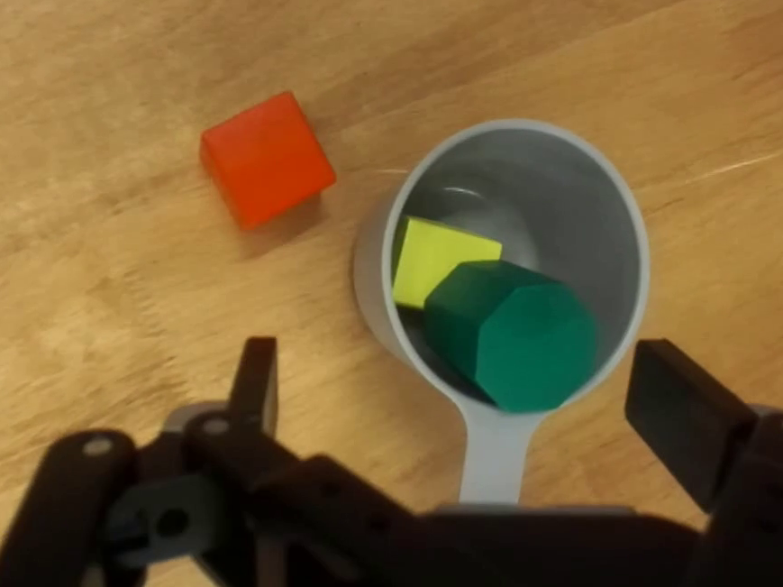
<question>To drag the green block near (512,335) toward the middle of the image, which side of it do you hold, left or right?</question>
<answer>left</answer>
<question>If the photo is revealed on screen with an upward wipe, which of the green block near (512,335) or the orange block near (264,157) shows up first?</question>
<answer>the green block</answer>
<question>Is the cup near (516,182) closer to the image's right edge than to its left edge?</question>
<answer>yes</answer>
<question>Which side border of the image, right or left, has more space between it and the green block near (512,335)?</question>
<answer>left</answer>
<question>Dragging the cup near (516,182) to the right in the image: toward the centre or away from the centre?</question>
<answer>away from the centre</answer>
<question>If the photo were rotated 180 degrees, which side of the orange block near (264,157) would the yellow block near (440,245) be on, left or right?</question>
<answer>left</answer>
